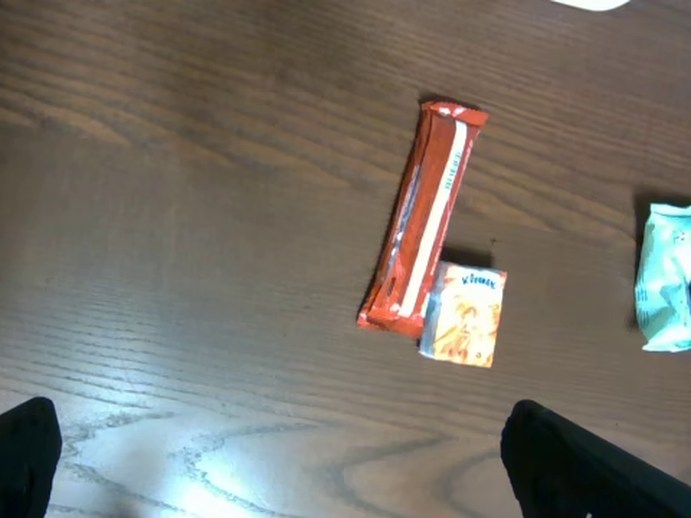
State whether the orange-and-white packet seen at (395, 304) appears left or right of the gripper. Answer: Right
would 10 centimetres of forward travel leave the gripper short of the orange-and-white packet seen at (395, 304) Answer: Yep
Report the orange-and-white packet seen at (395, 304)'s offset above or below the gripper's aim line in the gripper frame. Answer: 11.1 centimetres down
